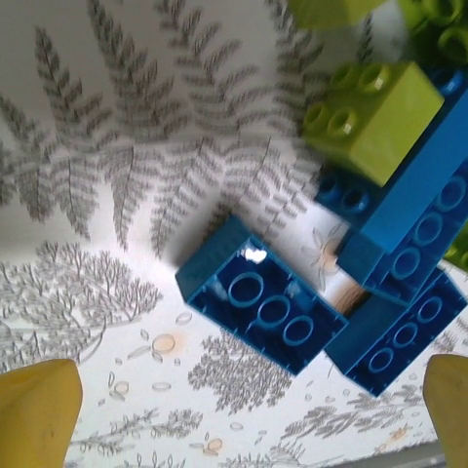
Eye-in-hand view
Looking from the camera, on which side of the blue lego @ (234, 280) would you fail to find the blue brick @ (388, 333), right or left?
Left
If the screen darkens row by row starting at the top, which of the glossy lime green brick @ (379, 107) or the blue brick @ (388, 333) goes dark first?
The glossy lime green brick
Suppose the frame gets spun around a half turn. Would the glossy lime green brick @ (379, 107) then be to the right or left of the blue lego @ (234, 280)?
Left
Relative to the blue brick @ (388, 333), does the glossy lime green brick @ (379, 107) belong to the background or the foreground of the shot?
The foreground
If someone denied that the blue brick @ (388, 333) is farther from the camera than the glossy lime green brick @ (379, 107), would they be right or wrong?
Wrong
